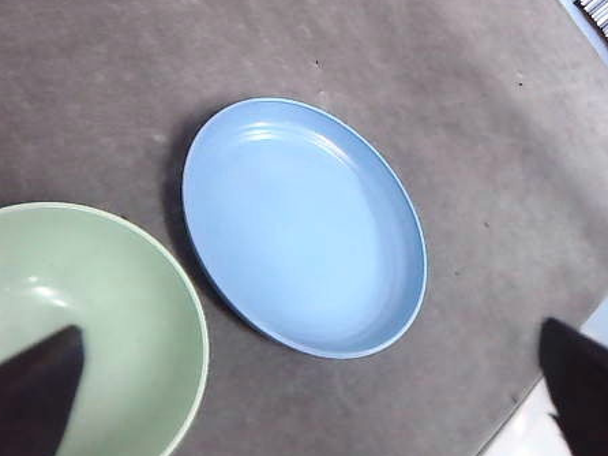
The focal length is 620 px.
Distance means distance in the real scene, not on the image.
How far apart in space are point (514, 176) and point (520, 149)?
0.049m

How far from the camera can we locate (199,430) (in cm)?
35.4

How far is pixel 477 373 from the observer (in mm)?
489

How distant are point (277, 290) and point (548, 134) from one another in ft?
1.537

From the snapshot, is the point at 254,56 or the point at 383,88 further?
the point at 383,88

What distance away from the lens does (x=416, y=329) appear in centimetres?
47.5

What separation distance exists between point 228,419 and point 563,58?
28.71 inches

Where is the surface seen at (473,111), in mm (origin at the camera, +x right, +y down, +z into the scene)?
(183, -126, 659)

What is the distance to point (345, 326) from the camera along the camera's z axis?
0.426 meters

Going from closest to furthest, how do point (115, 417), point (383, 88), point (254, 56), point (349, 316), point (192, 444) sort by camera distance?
1. point (115, 417)
2. point (192, 444)
3. point (349, 316)
4. point (254, 56)
5. point (383, 88)

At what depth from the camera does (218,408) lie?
364mm

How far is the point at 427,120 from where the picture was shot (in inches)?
23.78

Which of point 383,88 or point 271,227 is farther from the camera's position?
point 383,88

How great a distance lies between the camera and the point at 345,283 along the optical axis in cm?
44.8

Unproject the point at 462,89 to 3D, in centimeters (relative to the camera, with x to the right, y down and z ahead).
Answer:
(17.4, -15.2, 66.7)

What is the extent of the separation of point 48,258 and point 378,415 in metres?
0.232

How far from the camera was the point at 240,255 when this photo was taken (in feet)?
1.339

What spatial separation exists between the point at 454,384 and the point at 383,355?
6.7cm

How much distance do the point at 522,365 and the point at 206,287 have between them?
0.938ft

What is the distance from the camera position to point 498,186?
0.620 metres

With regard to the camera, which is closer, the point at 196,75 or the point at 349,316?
the point at 349,316

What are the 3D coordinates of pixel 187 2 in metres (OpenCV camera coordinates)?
(-0.094, -0.183, 0.493)

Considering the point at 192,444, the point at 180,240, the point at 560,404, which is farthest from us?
the point at 180,240
